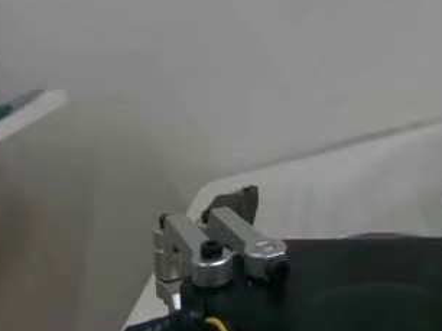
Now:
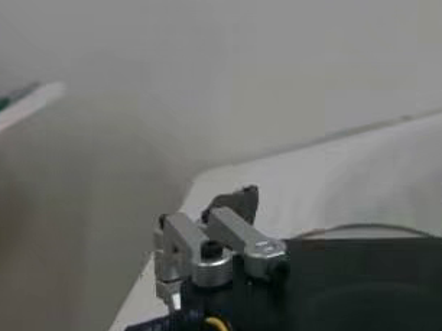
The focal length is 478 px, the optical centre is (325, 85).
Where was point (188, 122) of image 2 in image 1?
[193, 128]
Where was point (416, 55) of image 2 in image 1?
[425, 59]
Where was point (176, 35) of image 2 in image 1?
[181, 40]
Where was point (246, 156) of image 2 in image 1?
[252, 163]
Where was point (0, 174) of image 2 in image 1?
[2, 182]
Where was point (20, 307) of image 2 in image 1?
[22, 318]
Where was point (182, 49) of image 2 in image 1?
[187, 55]
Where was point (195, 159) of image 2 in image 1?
[200, 167]
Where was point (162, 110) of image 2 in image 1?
[166, 117]
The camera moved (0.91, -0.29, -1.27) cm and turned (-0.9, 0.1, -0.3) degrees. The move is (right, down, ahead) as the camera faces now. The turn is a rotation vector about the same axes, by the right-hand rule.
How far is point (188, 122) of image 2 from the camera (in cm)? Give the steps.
Same point in image 1: (193, 128)
Lens distortion: small
Without the rotation = (193, 128) rotated by (0.9, -0.1, 0.3) degrees = (192, 120)
Disparity in x = 192 - 188 = 4 px, too small to triangulate
Depth by eye ~ 77.2 cm
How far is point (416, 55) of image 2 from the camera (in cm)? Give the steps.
Same point in image 1: (425, 59)
Lens distortion: small
Without the rotation = (425, 59) rotated by (0.9, -0.1, 0.3) degrees = (424, 52)
Disparity in x = 424 - 416 = 8 px, too small to triangulate
Depth by eye ~ 71.8 cm
